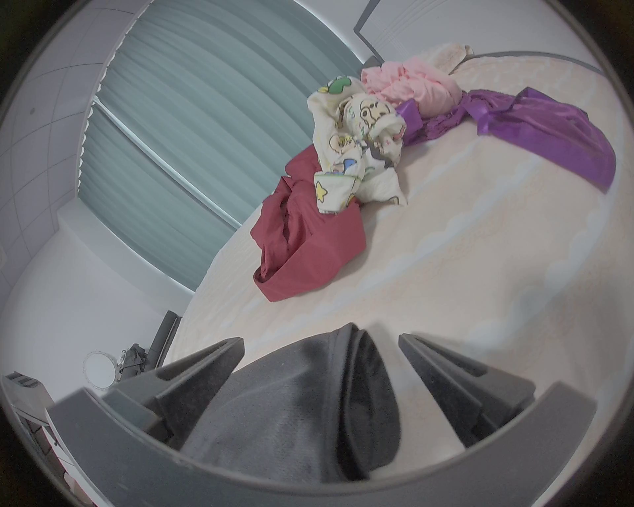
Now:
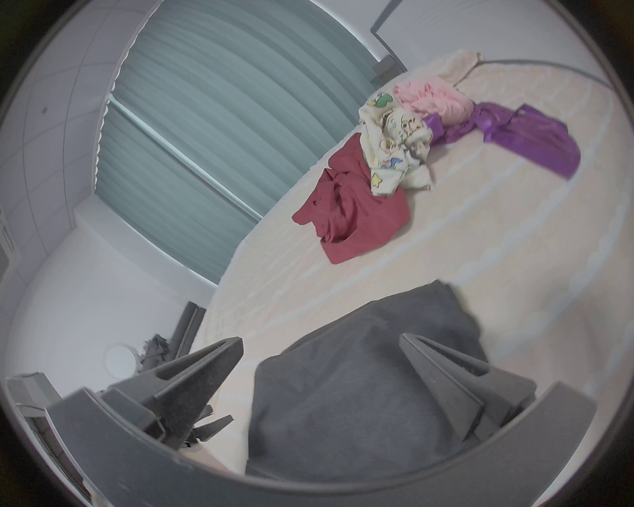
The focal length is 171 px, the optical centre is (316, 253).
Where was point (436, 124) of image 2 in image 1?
[411, 114]
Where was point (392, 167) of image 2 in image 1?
[343, 173]
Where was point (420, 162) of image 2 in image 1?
[386, 164]
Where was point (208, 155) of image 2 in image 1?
[187, 160]
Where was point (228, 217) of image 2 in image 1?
[207, 225]
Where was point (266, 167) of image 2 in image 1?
[246, 174]
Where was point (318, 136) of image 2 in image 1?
[300, 144]
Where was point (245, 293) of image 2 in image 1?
[205, 314]
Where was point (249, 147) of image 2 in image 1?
[228, 152]
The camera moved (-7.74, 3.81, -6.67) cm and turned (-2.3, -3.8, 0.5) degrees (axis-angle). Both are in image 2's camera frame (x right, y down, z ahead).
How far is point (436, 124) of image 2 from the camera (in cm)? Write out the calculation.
Match in image 1: (411, 114)
Lens distortion: too large to triangulate
Estimated depth ≈ 22.4 cm
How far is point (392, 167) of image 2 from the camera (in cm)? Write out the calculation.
Match in image 1: (343, 173)
Lens distortion: too large to triangulate
Estimated depth ≈ 22.4 cm
